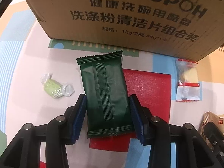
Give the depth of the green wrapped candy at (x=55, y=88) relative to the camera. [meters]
0.132
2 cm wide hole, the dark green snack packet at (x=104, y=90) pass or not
No
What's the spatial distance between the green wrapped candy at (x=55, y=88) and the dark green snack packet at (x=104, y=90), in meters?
0.063
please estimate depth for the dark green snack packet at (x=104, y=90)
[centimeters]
11.8
